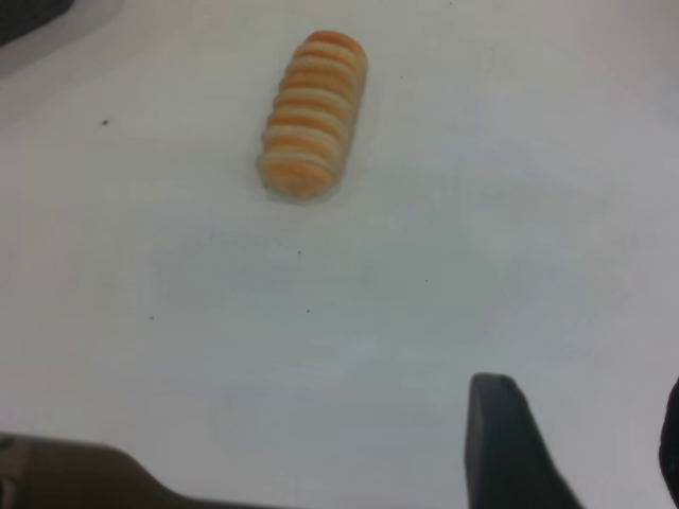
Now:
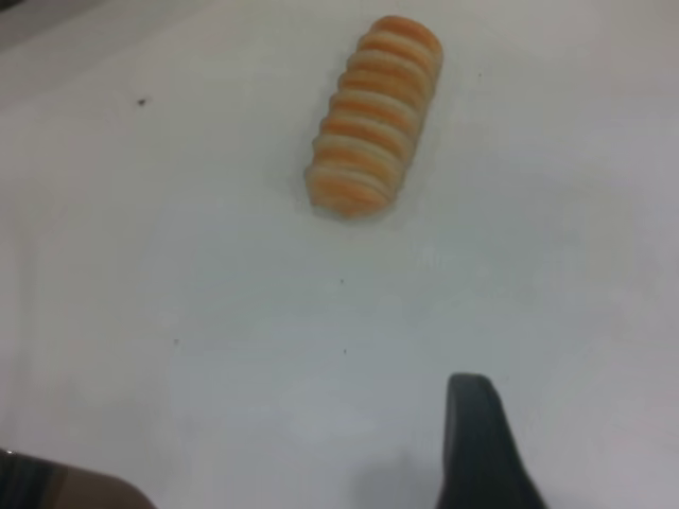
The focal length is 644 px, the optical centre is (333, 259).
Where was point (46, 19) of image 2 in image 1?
[14, 60]
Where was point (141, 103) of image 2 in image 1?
[105, 123]
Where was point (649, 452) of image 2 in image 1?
[586, 368]
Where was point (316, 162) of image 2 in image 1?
[266, 150]
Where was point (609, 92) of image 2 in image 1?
[511, 82]
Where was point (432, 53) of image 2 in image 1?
[357, 56]
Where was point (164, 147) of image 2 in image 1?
[129, 156]
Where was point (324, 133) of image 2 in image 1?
[270, 126]
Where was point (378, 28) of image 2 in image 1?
[309, 40]
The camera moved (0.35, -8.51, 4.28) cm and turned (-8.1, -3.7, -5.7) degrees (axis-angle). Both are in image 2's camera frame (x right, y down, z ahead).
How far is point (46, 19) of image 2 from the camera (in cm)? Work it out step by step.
Same point in image 1: (14, 60)
Lens distortion: small
With the camera's turn undone = (14, 60) rotated by (8.1, 3.7, 5.7) degrees = (74, -68)
Shift in y = -68 - 19 = -87 px
Pixels from centre = -68 - 259 = -327 px
Depth = (focal length * move down - pixels from centre * move ahead) / shift = (644 * (-8.51) - (-327) * 4.28) / (-87) = (-5480.44 - (-1399.56)) / (-87) = -4080.88 / (-87) = 46.9 cm
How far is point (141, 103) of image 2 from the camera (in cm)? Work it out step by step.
Same point in image 1: (105, 123)
Lens distortion: small
With the camera's turn undone = (105, 123) rotated by (8.1, 3.7, 5.7) degrees = (162, 7)
Shift in y = 7 - 103 = -96 px
Pixels from centre = 7 - 259 = -252 px
Depth = (focal length * move down - pixels from centre * move ahead) / shift = (644 * (-8.51) - (-252) * 4.28) / (-96) = (-5480.44 - (-1078.56)) / (-96) = -4401.88 / (-96) = 45.9 cm
